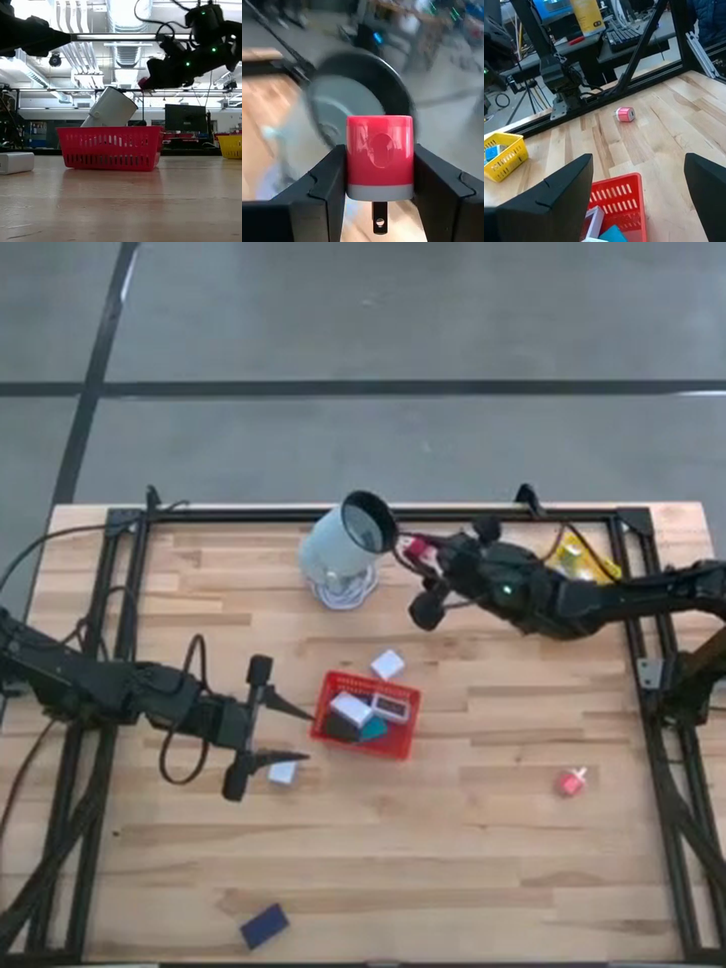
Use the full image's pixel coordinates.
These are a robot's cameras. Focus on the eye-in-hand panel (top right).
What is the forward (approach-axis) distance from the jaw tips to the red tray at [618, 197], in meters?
0.142

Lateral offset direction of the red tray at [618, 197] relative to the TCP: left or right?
left

